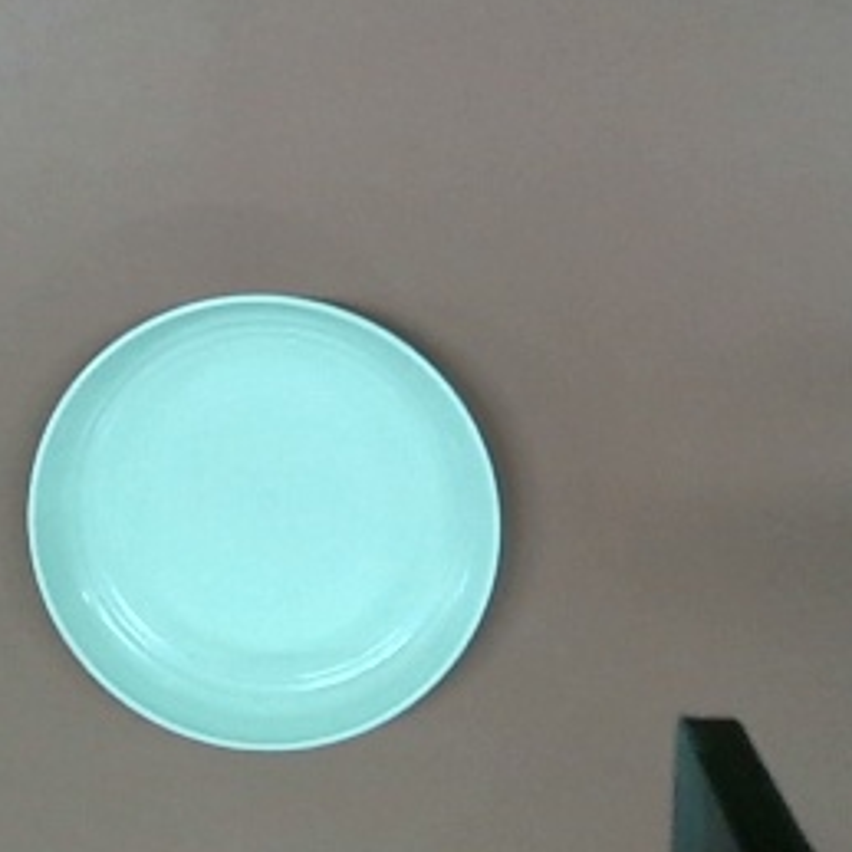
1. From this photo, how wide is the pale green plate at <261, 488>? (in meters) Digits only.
0.198
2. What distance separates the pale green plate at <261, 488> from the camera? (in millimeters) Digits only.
554
